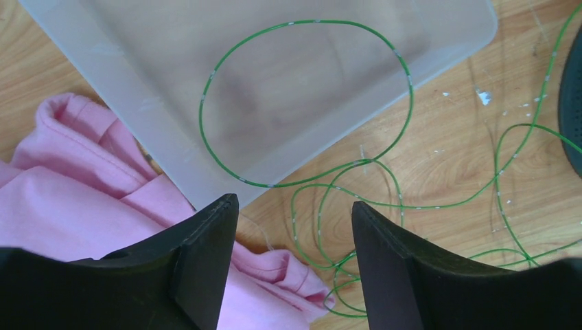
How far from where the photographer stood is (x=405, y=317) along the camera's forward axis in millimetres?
75

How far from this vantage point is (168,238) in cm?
8.9

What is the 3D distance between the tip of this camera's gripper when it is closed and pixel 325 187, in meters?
0.068

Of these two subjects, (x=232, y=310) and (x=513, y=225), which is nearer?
(x=232, y=310)

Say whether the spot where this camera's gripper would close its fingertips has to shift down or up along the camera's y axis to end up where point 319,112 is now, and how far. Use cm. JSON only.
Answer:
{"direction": "up", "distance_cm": 5.6}

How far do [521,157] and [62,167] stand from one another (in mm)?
314

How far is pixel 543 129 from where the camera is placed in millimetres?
214

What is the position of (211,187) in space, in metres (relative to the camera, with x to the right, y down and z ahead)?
(-0.058, 0.013, 0.203)

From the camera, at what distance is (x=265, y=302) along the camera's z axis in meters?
0.203

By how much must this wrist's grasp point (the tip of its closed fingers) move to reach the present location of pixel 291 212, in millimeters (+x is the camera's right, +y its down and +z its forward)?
(-3, 14, 67)

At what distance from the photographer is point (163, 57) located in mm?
180

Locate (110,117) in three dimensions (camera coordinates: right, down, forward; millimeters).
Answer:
(-114, -31, 180)

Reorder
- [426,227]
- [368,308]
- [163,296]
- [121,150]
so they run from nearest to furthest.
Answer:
[163,296] < [368,308] < [121,150] < [426,227]

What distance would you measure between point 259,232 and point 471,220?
0.543 feet

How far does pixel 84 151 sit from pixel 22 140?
3.8cm

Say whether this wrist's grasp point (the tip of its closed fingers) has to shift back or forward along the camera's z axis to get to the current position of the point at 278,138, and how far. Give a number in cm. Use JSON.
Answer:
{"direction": "forward", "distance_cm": 5.2}

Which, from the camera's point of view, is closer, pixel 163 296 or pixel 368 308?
pixel 163 296

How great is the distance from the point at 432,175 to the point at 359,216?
0.115 meters

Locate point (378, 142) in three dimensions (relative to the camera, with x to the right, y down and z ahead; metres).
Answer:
(0.058, -0.018, 0.207)

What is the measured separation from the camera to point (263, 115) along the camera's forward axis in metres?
0.196

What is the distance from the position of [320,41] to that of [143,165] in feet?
0.456

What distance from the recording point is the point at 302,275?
0.717 feet

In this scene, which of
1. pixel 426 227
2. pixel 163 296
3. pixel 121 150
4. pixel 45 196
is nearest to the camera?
pixel 163 296

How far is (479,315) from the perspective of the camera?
5.1cm

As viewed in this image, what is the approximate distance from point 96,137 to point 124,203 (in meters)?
0.044

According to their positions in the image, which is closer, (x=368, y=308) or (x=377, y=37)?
(x=368, y=308)

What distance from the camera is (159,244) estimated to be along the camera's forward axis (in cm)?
8.5
